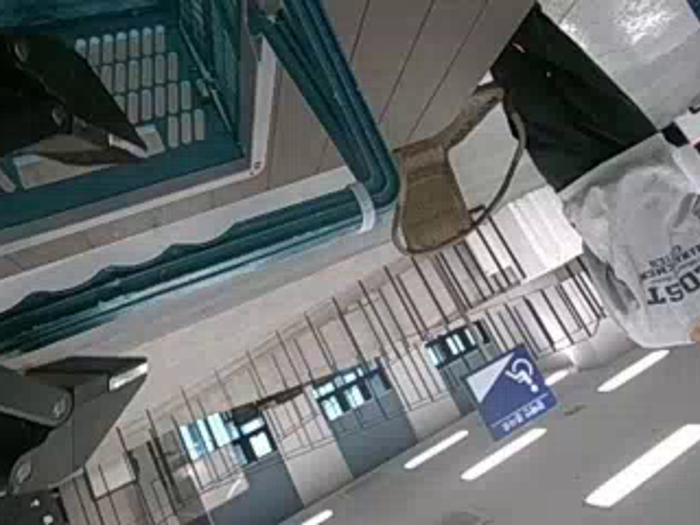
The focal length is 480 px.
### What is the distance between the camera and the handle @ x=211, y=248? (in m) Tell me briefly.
The camera sees the handle @ x=211, y=248 at a depth of 0.146 metres.

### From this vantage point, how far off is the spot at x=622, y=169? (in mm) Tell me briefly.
From the lens, the spot at x=622, y=169 is about 1534 millimetres away.

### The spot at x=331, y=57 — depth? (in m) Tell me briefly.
The spot at x=331, y=57 has a depth from the camera of 0.181 metres.

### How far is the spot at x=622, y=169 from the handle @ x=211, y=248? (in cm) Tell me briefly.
Going straight from the spot at x=622, y=169 to the handle @ x=211, y=248 covers 169.4 centimetres.

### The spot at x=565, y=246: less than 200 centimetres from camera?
No

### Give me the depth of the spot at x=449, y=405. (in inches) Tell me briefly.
The spot at x=449, y=405 sits 282.9 inches from the camera.

